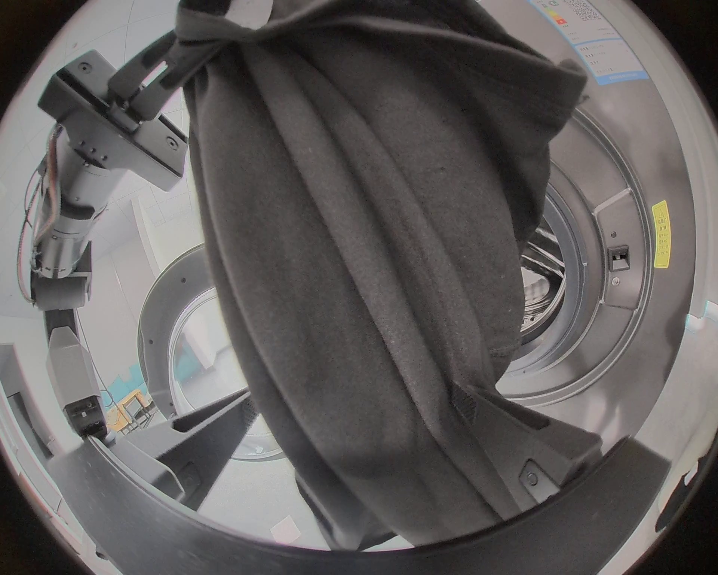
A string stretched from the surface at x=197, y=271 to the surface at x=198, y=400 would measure 22 cm.
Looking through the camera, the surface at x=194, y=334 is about 27 cm away.
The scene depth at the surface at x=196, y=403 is 24 cm.
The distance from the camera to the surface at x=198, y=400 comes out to 24 cm.
